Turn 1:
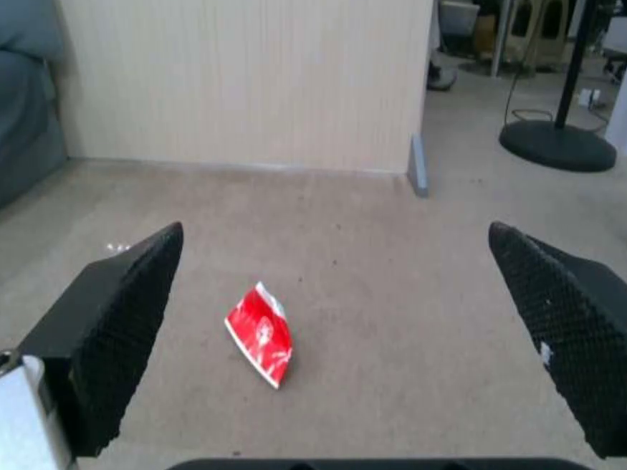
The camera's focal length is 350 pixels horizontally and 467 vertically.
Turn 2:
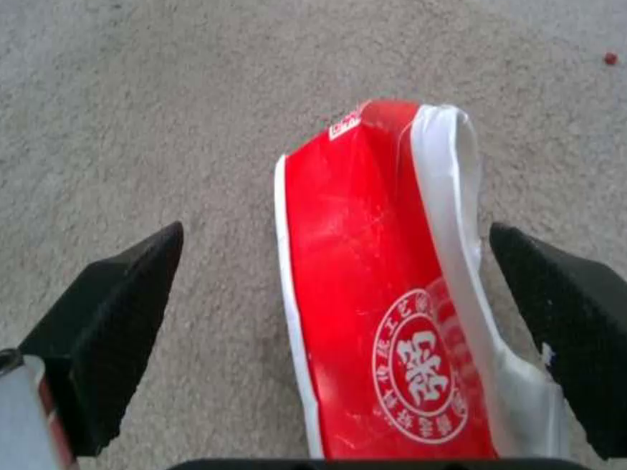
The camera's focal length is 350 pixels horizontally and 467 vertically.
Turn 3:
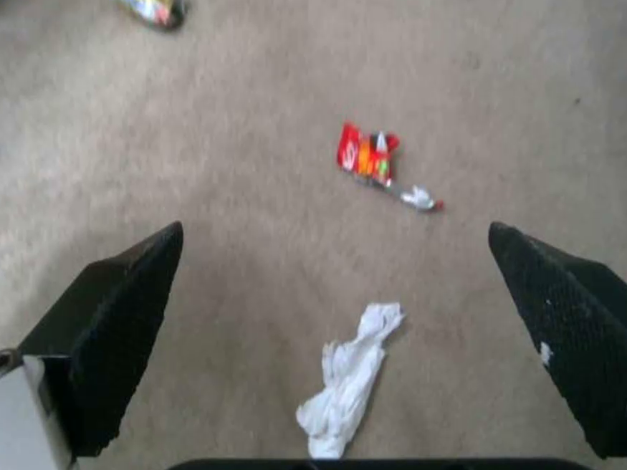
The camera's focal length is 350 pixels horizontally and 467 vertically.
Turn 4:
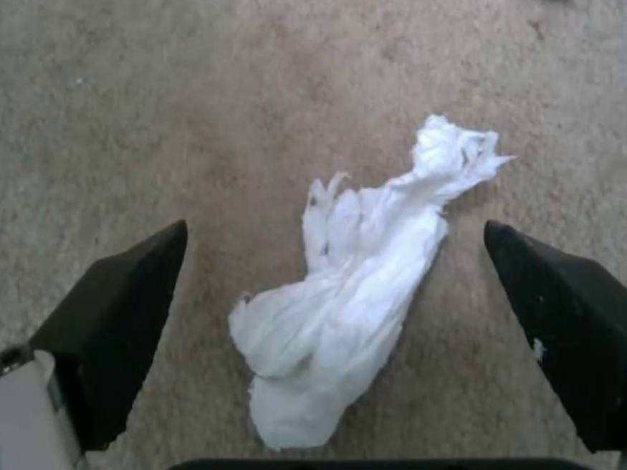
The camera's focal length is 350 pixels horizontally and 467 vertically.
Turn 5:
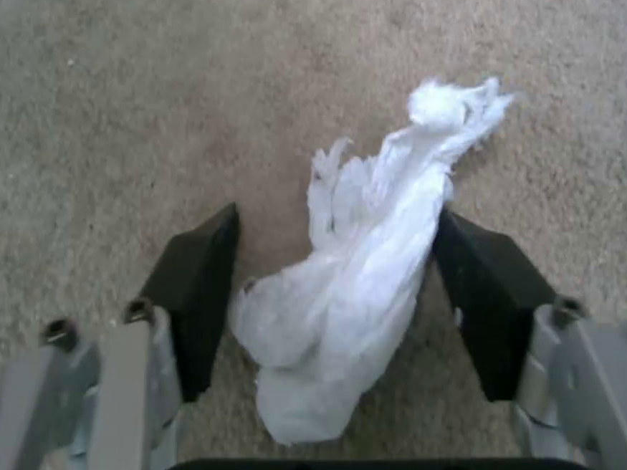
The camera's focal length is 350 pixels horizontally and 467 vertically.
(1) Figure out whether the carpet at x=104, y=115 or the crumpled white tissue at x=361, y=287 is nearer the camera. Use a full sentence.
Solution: Looking at the crumpled white tissue at x=361, y=287 and the carpet at x=104, y=115, the camera sits closer to the crumpled white tissue.
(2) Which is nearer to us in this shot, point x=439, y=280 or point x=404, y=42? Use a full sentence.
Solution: Of point x=439, y=280 and point x=404, y=42, the one in front from the camera's view is point x=439, y=280.
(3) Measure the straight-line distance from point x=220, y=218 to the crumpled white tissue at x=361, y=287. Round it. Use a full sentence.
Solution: The actual distance between point x=220, y=218 and the crumpled white tissue at x=361, y=287 is close to 5 cm.
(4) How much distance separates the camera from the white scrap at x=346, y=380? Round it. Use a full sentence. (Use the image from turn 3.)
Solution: The white scrap at x=346, y=380 lies at roughly 26 cm from the camera.
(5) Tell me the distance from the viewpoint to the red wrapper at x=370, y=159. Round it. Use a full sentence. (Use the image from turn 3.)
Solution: The red wrapper at x=370, y=159 sits 34 cm from the camera.
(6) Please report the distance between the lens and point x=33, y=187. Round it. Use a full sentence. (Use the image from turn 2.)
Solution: Looking through the camera, point x=33, y=187 is about 19 cm away.
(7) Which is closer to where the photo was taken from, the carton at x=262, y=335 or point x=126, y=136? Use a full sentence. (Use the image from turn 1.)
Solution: When the carton at x=262, y=335 and point x=126, y=136 are compared by distance to the camera, the closer is the carton at x=262, y=335.
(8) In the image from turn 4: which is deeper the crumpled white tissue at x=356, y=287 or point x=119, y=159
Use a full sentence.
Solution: In terms of distance to the camera, between the crumpled white tissue at x=356, y=287 and point x=119, y=159 the larger belongs to point x=119, y=159.
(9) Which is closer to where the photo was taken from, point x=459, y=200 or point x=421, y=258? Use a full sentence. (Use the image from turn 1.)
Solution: From the camera's viewpoint, the closer of point x=459, y=200 and point x=421, y=258 is point x=421, y=258.
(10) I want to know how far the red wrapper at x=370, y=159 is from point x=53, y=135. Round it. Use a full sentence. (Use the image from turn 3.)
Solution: A straight line from the red wrapper at x=370, y=159 to point x=53, y=135 would be 46 cm long.
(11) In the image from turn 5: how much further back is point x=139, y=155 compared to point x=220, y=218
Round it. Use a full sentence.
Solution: Seen from the camera, point x=139, y=155 lies further off than point x=220, y=218 by about 2 cm.
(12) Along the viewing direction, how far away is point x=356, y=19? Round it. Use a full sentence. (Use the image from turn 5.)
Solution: Point x=356, y=19 sits 16 cm from the camera.
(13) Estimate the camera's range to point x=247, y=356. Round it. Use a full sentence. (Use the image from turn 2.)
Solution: The depth of point x=247, y=356 is 16 cm.
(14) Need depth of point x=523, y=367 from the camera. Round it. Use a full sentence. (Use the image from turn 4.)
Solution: The range from the camera to point x=523, y=367 is 13 cm.
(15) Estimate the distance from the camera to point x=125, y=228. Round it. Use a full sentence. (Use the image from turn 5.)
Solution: Point x=125, y=228 lies at roughly 13 cm from the camera.
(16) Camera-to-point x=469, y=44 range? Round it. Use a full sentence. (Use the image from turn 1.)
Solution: Point x=469, y=44 lies at roughly 332 cm from the camera.
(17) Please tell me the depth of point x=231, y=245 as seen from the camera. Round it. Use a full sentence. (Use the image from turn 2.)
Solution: The camera sees point x=231, y=245 at a depth of 18 cm.
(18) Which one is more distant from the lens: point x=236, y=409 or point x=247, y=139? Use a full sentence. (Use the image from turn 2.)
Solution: Between point x=236, y=409 and point x=247, y=139, the more distant from the lens is point x=247, y=139.
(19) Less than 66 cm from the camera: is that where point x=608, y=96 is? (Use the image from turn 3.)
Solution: Yes
